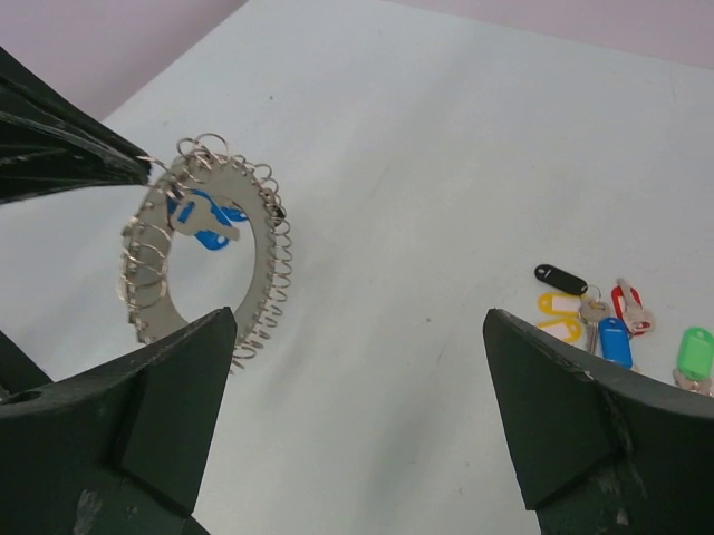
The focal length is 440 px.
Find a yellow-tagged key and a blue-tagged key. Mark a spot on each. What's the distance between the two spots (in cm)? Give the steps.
Yellow-tagged key: at (551, 303), depth ≈ 39.4 cm
Blue-tagged key: at (614, 329), depth ≈ 36.7 cm
Difference in the image plane ≈ 4.7 cm
Depth difference = 39.4 − 36.7 = 2.7 cm
Straight-line distance = √(difference in the image plane² + depth difference²) = √(4.7² + 2.7²) = 5.4 cm
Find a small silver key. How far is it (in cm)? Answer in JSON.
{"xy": [594, 311], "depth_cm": 38.0}
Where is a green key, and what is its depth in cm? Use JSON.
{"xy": [695, 359], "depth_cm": 34.8}
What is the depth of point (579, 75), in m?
0.533
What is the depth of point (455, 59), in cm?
58.4
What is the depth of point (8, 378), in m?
0.444
